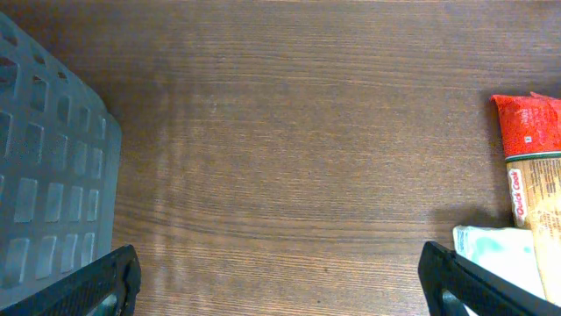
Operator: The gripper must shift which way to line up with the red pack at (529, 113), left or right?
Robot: right
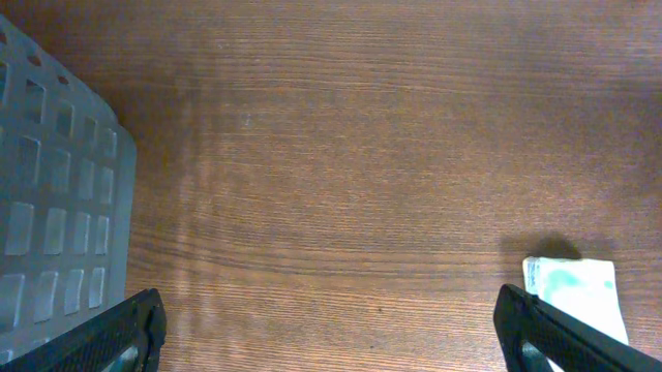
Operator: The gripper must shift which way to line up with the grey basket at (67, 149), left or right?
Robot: left
